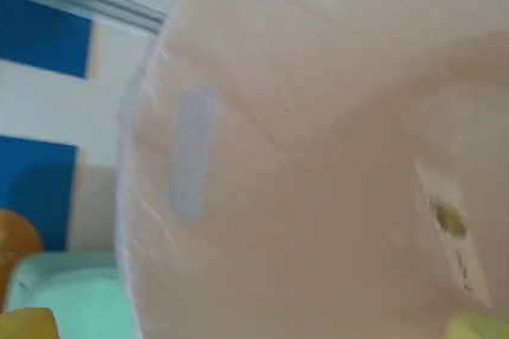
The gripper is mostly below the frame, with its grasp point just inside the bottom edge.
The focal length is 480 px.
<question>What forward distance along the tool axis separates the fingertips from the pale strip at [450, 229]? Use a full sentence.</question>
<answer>The forward distance from the fingertips along the gripper's axis to the pale strip at [450, 229] is 242mm.</answer>
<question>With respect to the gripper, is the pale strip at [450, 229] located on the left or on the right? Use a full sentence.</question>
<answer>To line up with the pale strip at [450, 229], the gripper must shift right.</answer>
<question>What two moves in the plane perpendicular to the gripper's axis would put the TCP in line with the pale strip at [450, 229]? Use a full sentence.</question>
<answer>Aligning the claw with the pale strip at [450, 229] in the gripper frame takes 159mm to the right and 142mm down.</answer>
